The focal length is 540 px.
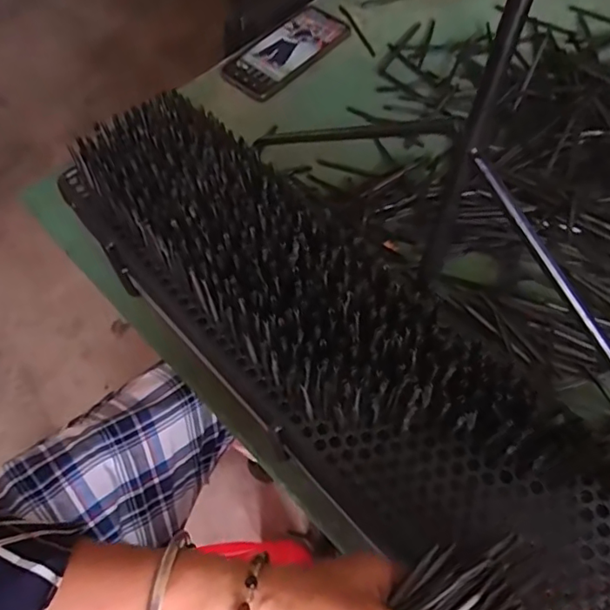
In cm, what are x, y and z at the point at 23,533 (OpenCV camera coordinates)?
(-14.7, 11.9, 28.5)

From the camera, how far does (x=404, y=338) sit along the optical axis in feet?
1.143

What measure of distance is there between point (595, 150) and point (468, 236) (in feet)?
0.541

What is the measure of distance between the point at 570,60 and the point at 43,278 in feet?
3.824

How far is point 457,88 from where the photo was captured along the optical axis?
625 mm

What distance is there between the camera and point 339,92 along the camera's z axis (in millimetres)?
632

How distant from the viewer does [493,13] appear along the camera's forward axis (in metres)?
0.700

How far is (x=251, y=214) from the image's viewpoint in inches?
16.07

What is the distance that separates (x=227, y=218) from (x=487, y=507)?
0.868 feet

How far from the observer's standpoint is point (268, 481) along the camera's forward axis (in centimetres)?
103.8

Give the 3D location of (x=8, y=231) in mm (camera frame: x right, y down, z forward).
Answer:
(-723, -180, 1333)

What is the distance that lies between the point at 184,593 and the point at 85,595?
0.159 ft

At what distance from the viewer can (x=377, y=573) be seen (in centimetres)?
28.3

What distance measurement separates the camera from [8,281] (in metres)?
1.316

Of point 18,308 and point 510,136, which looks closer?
point 510,136

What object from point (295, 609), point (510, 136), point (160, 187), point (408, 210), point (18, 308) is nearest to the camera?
point (295, 609)

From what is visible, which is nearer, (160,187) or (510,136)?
(160,187)

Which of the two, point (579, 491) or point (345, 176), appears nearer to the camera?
point (579, 491)

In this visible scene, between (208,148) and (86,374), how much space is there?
34.36 inches

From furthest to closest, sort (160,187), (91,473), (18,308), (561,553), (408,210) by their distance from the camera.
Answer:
(18,308) → (408,210) → (91,473) → (160,187) → (561,553)

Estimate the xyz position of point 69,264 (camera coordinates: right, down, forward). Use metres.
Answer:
(-0.560, -0.097, 1.297)

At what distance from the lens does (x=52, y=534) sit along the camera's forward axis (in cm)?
28.9

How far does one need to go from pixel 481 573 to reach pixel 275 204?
0.903ft
